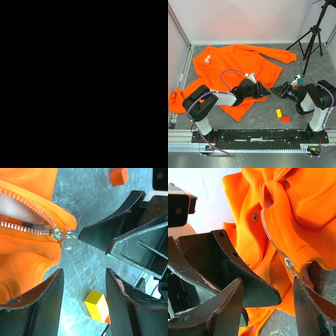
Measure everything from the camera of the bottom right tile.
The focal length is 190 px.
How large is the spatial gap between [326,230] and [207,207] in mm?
685

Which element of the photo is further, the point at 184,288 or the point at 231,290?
the point at 184,288

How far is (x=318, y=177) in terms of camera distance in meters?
0.20

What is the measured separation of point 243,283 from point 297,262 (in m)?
0.08

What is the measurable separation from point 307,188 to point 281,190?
4.3 centimetres

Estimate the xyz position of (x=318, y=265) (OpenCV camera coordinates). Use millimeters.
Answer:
(69, 14, 196)

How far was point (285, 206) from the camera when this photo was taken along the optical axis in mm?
212

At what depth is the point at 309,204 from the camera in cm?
16.2

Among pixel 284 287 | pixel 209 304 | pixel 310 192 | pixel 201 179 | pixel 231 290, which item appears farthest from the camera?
pixel 201 179

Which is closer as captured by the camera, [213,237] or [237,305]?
[237,305]

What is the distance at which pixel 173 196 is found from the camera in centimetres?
22.0

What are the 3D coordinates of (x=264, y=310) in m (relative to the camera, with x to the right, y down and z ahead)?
(0.021, 0.095, 0.313)

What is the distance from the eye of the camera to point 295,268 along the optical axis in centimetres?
15.3

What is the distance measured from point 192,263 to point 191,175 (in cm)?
64.4

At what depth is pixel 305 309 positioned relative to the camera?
0.09m

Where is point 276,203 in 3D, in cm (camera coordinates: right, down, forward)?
(2.8, -5.5, 22.1)

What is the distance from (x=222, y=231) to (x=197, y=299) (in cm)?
9.5

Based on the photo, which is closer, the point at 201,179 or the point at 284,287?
the point at 284,287

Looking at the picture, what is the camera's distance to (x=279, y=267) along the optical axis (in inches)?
9.04

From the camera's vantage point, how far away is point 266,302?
0.642ft

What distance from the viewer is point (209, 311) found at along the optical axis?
0.08 metres

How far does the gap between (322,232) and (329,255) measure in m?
0.02

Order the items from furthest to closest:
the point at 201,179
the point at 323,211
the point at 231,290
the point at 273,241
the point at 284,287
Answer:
the point at 201,179 → the point at 284,287 → the point at 273,241 → the point at 323,211 → the point at 231,290
